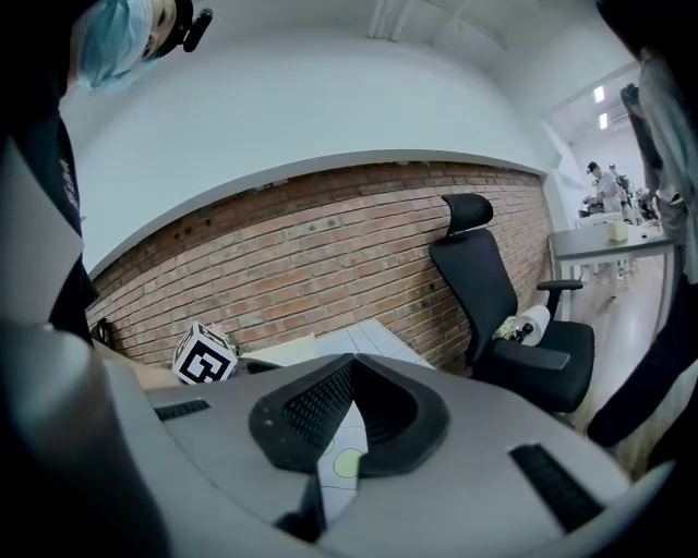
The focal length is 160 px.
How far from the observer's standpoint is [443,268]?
630 millimetres

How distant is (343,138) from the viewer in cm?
55.5

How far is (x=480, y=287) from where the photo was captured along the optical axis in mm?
638

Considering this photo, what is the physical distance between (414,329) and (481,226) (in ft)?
2.512

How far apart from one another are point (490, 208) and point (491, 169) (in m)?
0.651

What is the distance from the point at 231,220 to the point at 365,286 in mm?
664

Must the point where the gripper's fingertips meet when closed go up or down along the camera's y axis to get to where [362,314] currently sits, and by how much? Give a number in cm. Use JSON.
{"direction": "down", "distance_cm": 11.9}

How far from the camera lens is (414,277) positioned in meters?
0.764

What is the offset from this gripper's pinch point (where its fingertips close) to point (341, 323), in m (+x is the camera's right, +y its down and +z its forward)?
(-0.035, 0.154, 0.595)

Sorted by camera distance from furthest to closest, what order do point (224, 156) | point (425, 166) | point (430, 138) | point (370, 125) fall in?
point (425, 166), point (430, 138), point (370, 125), point (224, 156)

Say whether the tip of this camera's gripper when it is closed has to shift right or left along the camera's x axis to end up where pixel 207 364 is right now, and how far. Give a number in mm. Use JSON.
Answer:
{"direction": "left", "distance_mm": 176}

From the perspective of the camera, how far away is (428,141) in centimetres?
63.1

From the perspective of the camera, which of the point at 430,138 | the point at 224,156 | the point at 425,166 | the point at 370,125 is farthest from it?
the point at 425,166

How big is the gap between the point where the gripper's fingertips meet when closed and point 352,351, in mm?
419

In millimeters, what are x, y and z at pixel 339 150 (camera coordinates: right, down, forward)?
(-46, -488, 553)

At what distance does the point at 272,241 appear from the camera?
64.6cm

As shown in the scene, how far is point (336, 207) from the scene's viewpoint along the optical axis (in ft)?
2.278

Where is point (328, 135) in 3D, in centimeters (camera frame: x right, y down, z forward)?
(-9.1, -56.6, 54.4)

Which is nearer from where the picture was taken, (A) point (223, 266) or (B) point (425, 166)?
(A) point (223, 266)

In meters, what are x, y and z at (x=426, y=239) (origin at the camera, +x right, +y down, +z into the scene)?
(0.379, -0.184, 0.776)

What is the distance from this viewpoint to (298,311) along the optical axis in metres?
0.668

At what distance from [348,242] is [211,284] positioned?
0.641 m

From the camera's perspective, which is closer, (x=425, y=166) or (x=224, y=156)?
(x=224, y=156)

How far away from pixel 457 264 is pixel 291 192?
2.608 feet

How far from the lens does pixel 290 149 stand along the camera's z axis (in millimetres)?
519

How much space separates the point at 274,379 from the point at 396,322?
2.448 feet

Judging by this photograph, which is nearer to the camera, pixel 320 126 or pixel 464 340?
pixel 320 126
